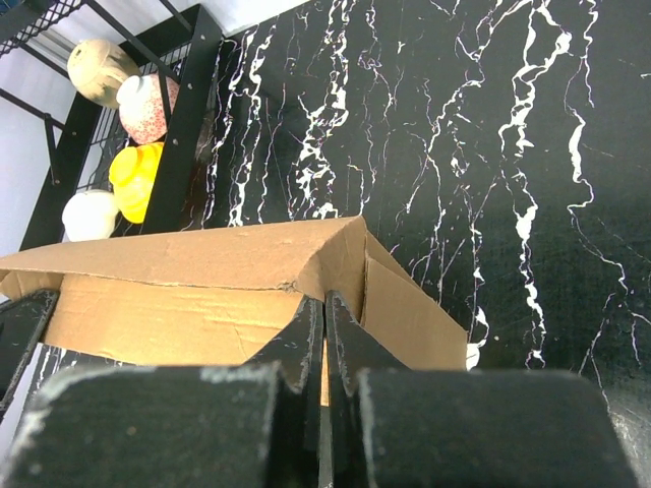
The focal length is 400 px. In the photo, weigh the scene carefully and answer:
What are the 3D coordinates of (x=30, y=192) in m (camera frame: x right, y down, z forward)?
(-0.497, -0.093, 0.653)

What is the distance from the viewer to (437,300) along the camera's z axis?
325 mm

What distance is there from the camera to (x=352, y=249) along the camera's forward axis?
0.156 meters

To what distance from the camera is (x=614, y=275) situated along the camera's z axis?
26.5 centimetres

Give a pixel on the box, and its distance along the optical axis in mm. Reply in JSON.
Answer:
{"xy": [183, 295], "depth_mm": 223}

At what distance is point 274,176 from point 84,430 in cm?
45.2

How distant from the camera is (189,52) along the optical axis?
1.829 ft

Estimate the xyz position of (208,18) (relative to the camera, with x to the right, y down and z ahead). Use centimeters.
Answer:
(-18.6, -35.1, 60.3)

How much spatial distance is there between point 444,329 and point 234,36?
571 millimetres

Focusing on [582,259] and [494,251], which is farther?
[494,251]

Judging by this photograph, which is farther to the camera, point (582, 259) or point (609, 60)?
point (609, 60)

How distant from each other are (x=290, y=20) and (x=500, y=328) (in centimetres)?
48.4

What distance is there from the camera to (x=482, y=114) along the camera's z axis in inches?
13.82

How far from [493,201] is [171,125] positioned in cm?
40.5

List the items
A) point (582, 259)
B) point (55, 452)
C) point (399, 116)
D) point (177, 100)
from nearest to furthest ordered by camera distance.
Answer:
point (55, 452) → point (582, 259) → point (399, 116) → point (177, 100)

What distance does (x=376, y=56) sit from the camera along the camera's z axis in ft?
1.442

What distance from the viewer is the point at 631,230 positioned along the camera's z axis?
26.8 centimetres

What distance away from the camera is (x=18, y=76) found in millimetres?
643
